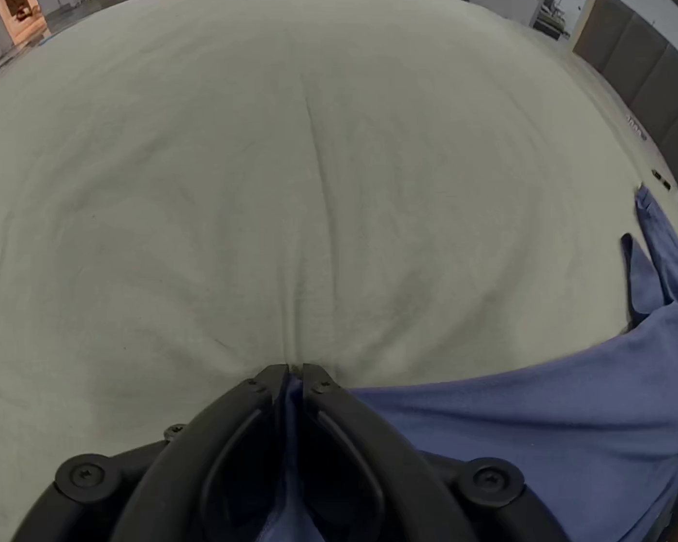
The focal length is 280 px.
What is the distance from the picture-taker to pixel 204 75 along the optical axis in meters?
0.144

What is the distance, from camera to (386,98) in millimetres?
154

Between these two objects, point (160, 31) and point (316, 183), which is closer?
point (316, 183)

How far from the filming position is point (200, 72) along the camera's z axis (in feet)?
0.478

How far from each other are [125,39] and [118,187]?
0.899 feet

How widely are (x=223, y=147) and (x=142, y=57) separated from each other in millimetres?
181

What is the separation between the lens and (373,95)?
154 mm

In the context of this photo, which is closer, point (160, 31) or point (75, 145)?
point (75, 145)

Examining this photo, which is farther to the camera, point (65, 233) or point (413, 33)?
point (413, 33)

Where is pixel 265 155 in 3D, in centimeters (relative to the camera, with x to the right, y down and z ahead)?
(-3.5, -5.6, 12.2)

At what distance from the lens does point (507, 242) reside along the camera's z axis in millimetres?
130

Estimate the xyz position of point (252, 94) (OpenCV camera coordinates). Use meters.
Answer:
(-0.050, -0.109, 0.140)

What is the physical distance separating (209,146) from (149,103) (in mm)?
74

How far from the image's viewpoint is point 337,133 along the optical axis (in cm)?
13.4

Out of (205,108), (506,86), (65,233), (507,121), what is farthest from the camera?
(506,86)

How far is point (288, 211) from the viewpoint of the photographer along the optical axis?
11.5cm

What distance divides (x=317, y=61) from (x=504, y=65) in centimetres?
25.1

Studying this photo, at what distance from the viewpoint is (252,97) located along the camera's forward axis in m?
0.139

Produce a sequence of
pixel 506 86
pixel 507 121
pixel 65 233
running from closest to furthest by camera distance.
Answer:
pixel 65 233 → pixel 507 121 → pixel 506 86

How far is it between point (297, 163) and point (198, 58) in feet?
0.491

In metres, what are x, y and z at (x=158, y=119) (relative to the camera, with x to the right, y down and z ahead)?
(-0.107, -0.092, 0.124)

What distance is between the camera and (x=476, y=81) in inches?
7.64

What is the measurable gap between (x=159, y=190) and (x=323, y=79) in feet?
0.420
